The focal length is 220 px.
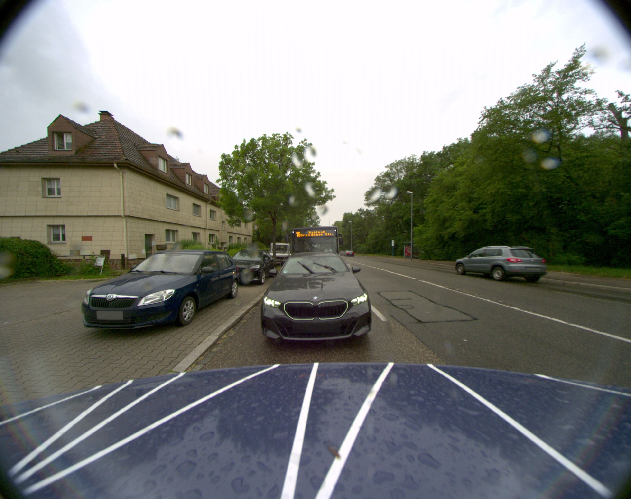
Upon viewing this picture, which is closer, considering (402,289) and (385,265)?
(402,289)

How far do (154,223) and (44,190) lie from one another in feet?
17.5

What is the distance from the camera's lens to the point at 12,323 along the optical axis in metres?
4.82

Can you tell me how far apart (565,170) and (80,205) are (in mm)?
27828

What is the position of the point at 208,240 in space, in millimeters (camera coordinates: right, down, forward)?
(-11406, -1172, 23339)

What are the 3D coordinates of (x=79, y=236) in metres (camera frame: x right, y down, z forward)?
(-13.70, -0.90, 12.82)

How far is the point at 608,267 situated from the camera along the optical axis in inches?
563

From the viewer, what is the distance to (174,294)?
13.5ft

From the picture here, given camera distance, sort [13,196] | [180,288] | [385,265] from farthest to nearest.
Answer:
[385,265] → [13,196] → [180,288]

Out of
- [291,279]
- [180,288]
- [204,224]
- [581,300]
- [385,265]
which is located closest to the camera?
[180,288]

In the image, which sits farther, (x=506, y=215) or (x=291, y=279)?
(x=506, y=215)

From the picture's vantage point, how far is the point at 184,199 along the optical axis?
1860 centimetres

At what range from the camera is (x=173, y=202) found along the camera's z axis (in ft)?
57.6

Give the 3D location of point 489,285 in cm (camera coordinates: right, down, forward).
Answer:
(738, 145, 944)

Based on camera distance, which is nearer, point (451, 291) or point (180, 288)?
point (180, 288)

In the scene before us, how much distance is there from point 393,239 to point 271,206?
38.7 meters

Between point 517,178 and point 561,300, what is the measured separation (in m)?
10.7

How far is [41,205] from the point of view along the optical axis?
1255 cm

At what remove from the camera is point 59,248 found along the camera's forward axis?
12828mm

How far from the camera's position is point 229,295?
21.0 feet

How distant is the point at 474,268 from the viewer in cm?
1216

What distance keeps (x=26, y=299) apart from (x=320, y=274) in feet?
31.6

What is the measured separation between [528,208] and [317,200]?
1534cm
